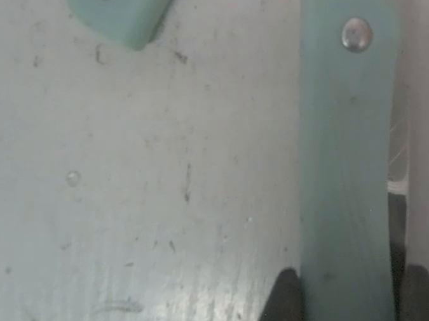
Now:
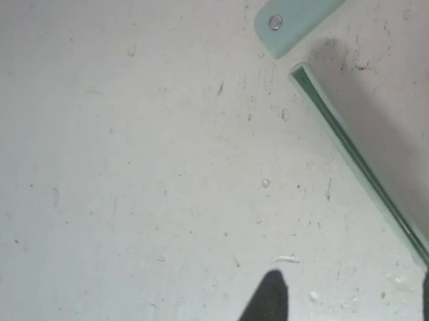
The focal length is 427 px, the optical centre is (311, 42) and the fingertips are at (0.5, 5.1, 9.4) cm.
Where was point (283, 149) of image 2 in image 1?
[102, 116]
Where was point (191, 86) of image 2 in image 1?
out of view
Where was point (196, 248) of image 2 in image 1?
out of view
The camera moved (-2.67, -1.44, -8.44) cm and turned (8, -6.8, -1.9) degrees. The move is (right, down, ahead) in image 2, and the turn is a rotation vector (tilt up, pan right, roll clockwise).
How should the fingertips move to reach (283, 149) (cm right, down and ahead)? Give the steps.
In image 1: (102, 116)
Lens distortion: small
With the camera's turn undone = (102, 116) rotated by (-8, 6.8, 1.9) degrees = (153, 168)
Shift in x = 153 - 283 = -130 px
Pixels from centre = 153 - 311 = -158 px
Depth = (focal length × move right - pixels from centre × move ahead) / shift = (427 × (-2.67) - (-158) × (-8.44)) / (-130) = (-1140.09 - 1333.52) / (-130) = -2473.61 / (-130) = 19.0 cm
Right of the camera ≈ -1.2 cm
Down from the camera ≈ 4.4 cm
Offset = (right, down, depth) - fingertips = (-1.2, 4.4, 19.0) - (0.5, 5.1, 9.4) = (-1.7, -0.7, 9.6) cm
Between the fingers? no
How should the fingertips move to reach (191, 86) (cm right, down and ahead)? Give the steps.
In image 1: out of view, so can't triangulate
Depth ≈ 20.3 cm
Right of the camera = (x - centre x) × depth / focal length = (191 - 311) × 20.3 / 427 = -5.7 cm
Down from the camera = (y - centre y) × depth / focal length = (86 - 42) × 20.3 / 427 = 2.1 cm
Offset = (right, down, depth) - fingertips = (-5.7, 2.1, 20.3) - (0.5, 5.1, 9.4) = (-6.2, -3.0, 10.9) cm
Between the fingers? no
